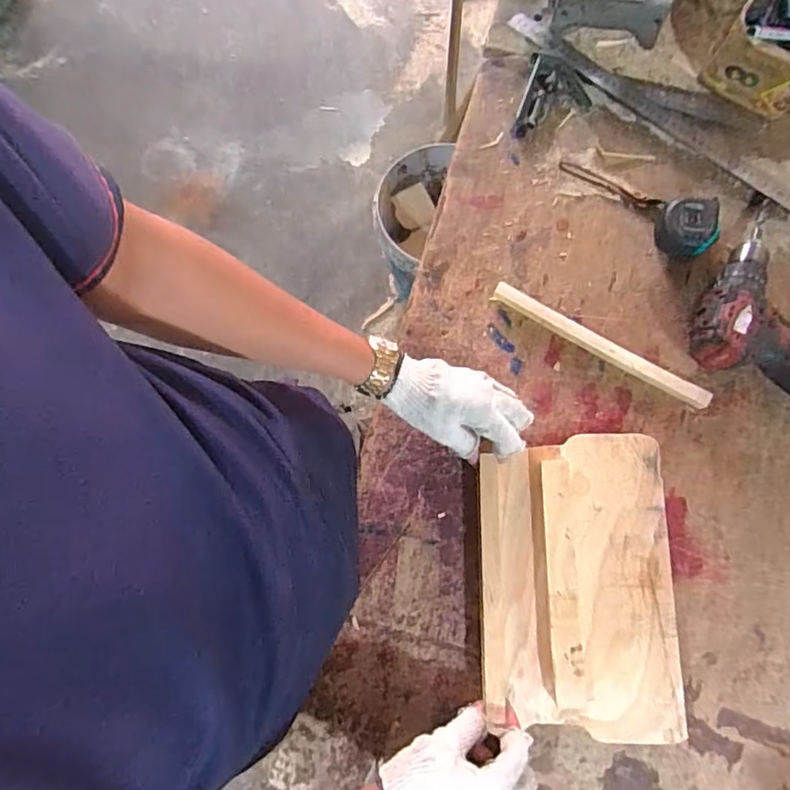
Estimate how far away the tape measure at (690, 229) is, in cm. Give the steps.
Endpoints: (654, 228), (719, 229)
True span ≈ 7.3 cm
Span in the image = √((719 - 654)² + (229 - 228)²) = 65 px
Focal length ≈ 550 px
Distance = focal length · true span / span in the image = 550 · 7.3 / 65 = 61.8 cm
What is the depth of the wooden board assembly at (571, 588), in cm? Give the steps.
Endpoints: (584, 433), (598, 741)
True span ≈ 30.2 cm
Span in the image = √((598 - 584)² + (741 - 433)²) = 308 px
Distance = focal length · true span / span in the image = 550 · 30.2 / 308 = 53.9 cm
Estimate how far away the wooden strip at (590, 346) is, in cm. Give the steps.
Endpoints: (493, 290), (709, 405)
True span ≈ 26.6 cm
Span in the image = √((709 - 493)² + (405 - 290)²) = 245 px
Distance = focal length · true span / span in the image = 550 · 26.6 / 245 = 59.7 cm
